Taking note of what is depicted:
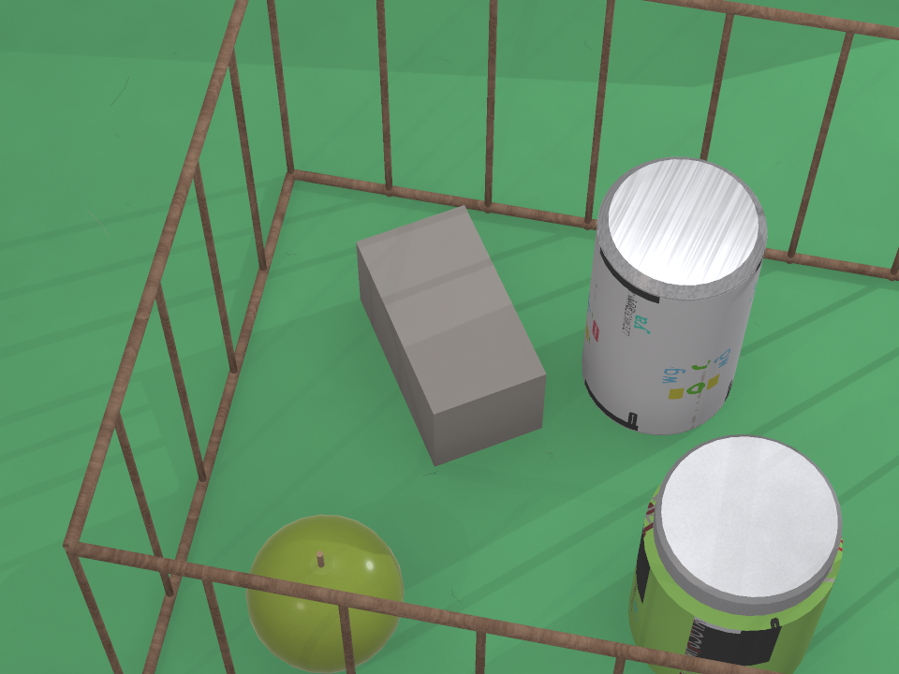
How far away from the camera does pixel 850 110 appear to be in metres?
0.986

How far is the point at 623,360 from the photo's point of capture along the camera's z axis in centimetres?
85.3

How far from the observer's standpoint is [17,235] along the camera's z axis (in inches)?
37.48

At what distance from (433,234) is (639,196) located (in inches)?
4.46

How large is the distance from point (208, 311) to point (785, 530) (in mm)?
295

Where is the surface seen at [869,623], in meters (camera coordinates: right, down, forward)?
(0.172, 0.118, 0.858)

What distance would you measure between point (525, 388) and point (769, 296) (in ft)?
0.452

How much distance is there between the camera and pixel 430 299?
2.883 feet

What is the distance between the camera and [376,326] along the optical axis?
91.5 cm

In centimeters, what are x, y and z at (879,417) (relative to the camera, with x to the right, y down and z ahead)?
(18.6, 3.5, 90.6)

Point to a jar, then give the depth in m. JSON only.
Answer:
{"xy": [737, 555], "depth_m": 0.762}

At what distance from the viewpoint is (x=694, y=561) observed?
0.761 meters

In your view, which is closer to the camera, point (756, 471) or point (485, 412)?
point (756, 471)

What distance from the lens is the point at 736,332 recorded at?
84.3 cm

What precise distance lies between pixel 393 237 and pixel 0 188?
19.8 cm

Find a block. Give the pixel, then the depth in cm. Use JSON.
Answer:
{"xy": [450, 335], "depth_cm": 87.0}

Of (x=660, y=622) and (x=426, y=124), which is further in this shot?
(x=426, y=124)

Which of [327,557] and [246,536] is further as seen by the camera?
[246,536]

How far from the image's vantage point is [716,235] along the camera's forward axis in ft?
2.648
